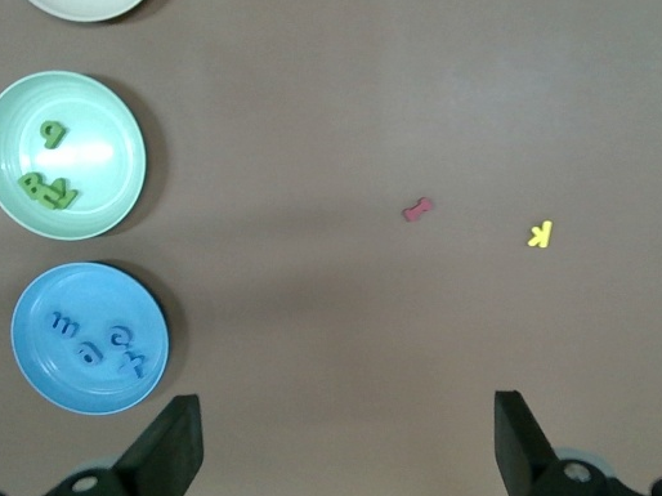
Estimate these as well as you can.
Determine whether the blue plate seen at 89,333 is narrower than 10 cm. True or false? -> False.
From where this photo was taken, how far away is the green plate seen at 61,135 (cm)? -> 59.2 cm.
